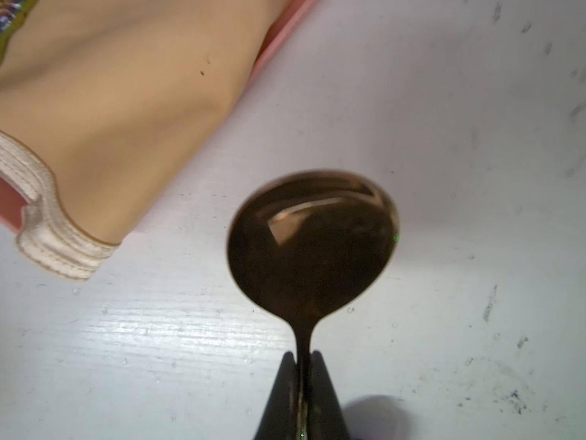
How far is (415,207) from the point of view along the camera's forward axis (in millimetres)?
137

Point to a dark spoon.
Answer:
(312, 245)

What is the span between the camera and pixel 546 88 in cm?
13.1

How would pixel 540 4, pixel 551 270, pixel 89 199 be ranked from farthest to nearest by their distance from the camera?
1. pixel 551 270
2. pixel 540 4
3. pixel 89 199

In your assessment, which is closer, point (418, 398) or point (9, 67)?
point (9, 67)

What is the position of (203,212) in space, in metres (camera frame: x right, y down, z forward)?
(-0.045, -0.004, 0.132)

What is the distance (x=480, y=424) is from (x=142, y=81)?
256 mm

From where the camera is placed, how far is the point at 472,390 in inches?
6.14

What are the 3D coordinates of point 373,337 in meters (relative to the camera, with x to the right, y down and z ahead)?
(0.047, 0.063, 0.148)

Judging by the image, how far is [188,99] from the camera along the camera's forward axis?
10.5 cm

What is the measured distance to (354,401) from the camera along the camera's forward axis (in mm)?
153

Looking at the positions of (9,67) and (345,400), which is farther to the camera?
(345,400)

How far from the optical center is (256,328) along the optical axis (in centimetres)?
14.4

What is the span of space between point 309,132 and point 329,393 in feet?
0.338

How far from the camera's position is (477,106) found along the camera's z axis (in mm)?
130

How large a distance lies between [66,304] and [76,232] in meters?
0.066

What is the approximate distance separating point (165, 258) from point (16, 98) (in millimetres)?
88

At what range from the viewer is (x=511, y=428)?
0.530 ft
